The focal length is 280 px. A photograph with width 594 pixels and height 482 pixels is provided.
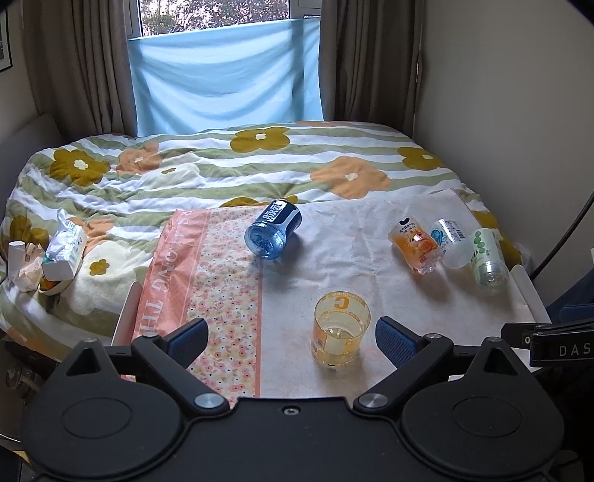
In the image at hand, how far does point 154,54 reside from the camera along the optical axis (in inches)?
45.73

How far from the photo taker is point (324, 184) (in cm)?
92.9

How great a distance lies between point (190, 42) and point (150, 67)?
272 millimetres

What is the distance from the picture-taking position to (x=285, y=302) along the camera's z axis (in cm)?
38.1

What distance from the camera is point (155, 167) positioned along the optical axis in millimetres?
1068

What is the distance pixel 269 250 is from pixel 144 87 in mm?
1525

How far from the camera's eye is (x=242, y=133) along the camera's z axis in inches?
47.77

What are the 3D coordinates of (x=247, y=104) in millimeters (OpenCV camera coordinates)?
(-290, -814, 1487)

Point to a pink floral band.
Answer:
(207, 281)

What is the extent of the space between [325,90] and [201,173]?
0.90 metres

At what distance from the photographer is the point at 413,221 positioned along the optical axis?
1.393 feet

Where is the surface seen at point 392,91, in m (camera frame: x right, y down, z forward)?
(0.553, -0.870, 1.375)

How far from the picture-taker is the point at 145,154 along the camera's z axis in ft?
3.70

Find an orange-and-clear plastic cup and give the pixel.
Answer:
(341, 329)

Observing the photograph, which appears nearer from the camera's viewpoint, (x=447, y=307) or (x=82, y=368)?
(x=82, y=368)

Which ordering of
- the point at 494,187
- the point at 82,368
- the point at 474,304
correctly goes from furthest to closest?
the point at 494,187, the point at 474,304, the point at 82,368

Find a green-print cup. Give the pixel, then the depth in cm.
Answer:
[488, 263], 36.2 cm

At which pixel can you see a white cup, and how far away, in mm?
[450,241], 399 mm

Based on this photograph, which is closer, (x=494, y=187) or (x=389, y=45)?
(x=494, y=187)

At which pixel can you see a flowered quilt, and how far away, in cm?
(230, 167), 102.3 cm

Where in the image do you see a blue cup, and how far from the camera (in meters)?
(272, 233), 0.410 meters

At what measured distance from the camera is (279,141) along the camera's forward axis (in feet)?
3.76

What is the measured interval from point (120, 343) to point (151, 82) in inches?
62.05
